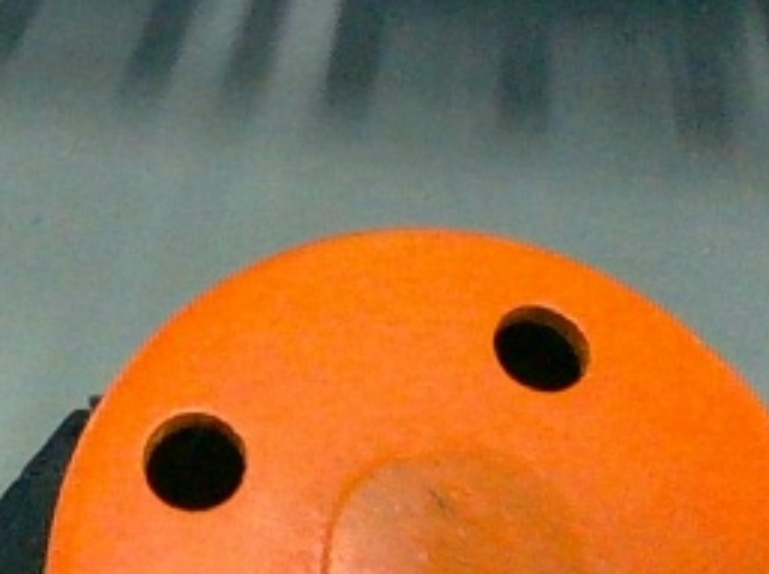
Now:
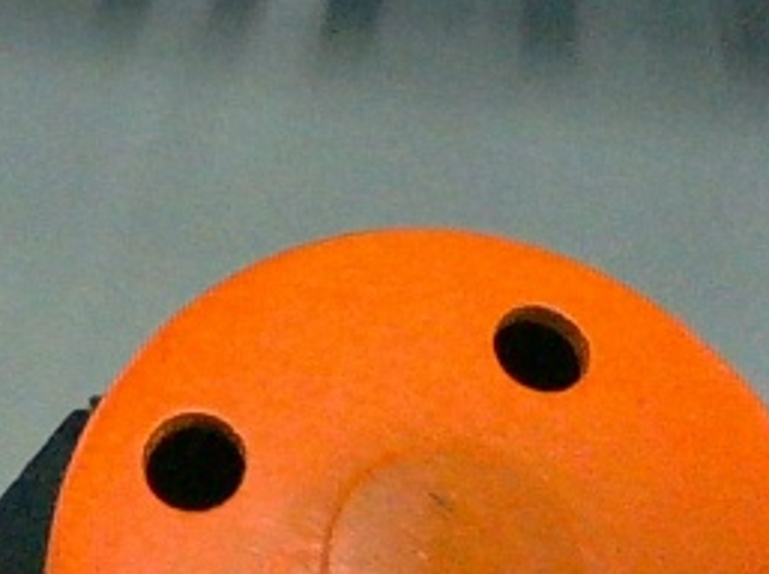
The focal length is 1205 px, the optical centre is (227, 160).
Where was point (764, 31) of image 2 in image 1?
[715, 104]
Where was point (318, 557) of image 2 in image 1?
moved
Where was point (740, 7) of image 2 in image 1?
[695, 82]
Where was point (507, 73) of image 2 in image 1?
[485, 143]
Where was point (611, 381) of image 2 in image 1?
on the gripper
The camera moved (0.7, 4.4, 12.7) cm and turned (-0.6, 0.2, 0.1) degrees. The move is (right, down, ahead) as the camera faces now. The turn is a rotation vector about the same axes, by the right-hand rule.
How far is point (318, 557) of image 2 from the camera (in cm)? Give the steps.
In image 1: it moved, so can't triangulate
Depth by eye: about 6.6 cm
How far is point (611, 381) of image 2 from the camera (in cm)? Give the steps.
In image 1: it moves with the camera, so can't triangulate
Depth by eye: about 7.0 cm
